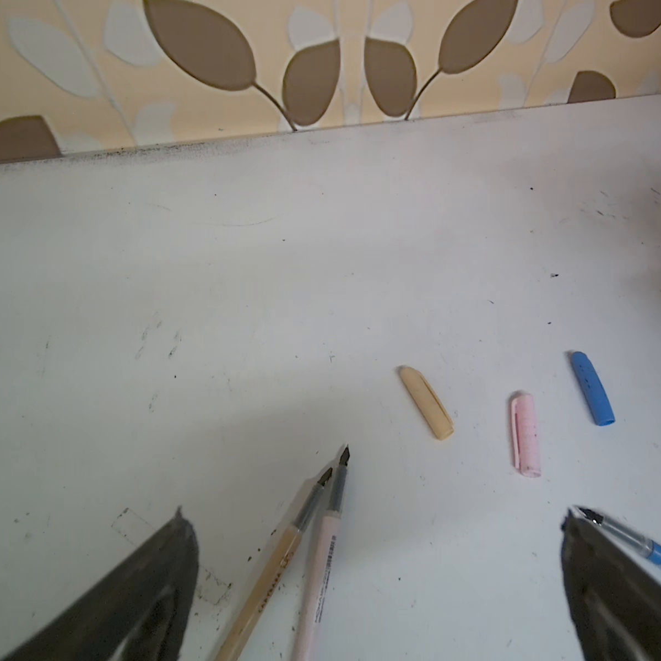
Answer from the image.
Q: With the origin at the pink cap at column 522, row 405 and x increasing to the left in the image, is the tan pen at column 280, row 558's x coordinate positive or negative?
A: positive
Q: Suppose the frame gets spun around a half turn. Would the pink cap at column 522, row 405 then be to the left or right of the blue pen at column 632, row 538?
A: right
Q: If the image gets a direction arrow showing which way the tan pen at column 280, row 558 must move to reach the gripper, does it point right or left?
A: right
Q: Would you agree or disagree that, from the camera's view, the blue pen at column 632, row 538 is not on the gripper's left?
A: agree
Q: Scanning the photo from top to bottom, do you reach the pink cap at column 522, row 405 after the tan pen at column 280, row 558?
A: no
